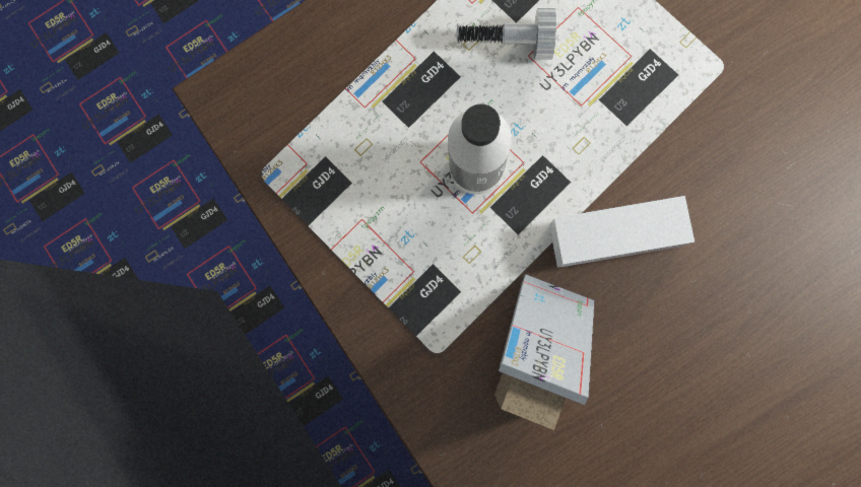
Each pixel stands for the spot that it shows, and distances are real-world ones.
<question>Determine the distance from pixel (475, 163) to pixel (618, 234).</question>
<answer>Roughly 161 mm</answer>
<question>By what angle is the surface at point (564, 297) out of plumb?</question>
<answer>Roughly 32 deg</answer>
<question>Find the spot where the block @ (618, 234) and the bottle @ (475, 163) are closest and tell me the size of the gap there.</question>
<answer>Roughly 63 mm</answer>
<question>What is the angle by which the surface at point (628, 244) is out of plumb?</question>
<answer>Roughly 90 deg</answer>
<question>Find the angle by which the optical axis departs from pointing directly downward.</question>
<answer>Roughly 7 deg</answer>
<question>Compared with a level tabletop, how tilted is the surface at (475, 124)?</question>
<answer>Roughly 0 deg</answer>
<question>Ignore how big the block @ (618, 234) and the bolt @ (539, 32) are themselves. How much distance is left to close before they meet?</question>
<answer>Roughly 155 mm</answer>
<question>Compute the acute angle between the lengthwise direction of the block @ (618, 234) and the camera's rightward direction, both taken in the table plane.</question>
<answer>Roughly 9 deg</answer>
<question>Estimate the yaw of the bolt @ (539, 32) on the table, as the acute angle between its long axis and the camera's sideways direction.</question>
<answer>Roughly 2 deg</answer>
